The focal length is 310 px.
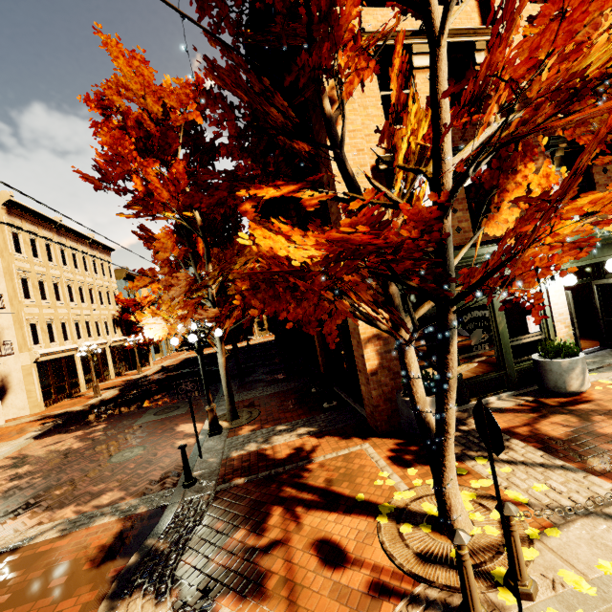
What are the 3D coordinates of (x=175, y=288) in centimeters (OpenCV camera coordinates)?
(-331, -45, 777)

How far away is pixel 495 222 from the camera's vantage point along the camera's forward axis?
154 inches

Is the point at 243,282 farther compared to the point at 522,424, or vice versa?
the point at 522,424

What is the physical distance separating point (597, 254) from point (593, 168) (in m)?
2.42

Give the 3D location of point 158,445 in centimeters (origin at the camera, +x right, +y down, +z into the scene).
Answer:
(-463, 436, 959)

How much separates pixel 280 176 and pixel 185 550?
6.16m

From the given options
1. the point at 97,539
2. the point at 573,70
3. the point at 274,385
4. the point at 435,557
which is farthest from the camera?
the point at 274,385

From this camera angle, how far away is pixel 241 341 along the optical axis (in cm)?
4281

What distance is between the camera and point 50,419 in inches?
634

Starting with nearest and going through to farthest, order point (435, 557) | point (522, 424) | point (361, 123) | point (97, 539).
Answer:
point (435, 557) < point (97, 539) < point (522, 424) < point (361, 123)

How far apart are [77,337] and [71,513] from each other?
22.5m

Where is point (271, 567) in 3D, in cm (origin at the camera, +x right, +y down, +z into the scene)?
(-47, 350, 410)

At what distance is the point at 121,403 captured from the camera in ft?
56.6

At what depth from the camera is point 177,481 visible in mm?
7039

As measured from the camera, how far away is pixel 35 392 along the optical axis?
737 inches

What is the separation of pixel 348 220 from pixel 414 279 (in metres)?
1.87

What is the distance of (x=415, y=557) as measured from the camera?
371cm

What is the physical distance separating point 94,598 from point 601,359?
12.7 m

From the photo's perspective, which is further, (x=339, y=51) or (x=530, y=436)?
(x=530, y=436)

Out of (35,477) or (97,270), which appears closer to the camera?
(35,477)

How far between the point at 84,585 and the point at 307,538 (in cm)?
334

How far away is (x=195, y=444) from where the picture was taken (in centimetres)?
865

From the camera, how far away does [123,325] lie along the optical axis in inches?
1326
